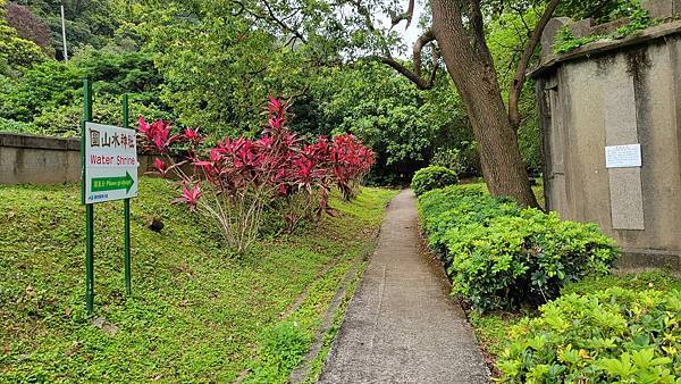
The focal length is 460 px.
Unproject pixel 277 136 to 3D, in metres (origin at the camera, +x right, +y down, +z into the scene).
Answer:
(-0.82, -0.71, 5.96)

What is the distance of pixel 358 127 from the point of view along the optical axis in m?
21.3

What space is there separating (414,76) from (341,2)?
5.88 feet

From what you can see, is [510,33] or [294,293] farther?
[510,33]

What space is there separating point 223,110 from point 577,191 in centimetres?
575

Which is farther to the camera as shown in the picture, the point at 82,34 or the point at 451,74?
the point at 82,34

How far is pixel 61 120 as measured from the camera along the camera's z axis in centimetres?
898

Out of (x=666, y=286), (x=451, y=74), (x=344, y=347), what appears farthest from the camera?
(x=451, y=74)

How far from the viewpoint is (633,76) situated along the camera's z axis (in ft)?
17.5

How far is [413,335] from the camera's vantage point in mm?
3354

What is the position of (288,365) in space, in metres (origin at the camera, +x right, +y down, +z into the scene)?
(-0.33, 1.12, 2.97)

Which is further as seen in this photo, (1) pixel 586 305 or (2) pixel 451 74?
(2) pixel 451 74

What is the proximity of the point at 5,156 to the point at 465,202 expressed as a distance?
5352 millimetres

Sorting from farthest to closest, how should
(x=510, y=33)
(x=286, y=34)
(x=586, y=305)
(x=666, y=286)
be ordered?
(x=510, y=33)
(x=286, y=34)
(x=666, y=286)
(x=586, y=305)

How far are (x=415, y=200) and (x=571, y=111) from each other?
10542 mm

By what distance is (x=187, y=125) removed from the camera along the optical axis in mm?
8367

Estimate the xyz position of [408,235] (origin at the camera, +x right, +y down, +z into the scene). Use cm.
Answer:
(132, 85, 895)

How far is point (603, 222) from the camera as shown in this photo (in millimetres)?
5652

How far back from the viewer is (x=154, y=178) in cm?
717

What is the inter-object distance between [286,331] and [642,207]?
448 centimetres

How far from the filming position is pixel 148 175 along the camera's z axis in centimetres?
722

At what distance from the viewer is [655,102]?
5207mm

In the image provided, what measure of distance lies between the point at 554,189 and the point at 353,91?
3.83m
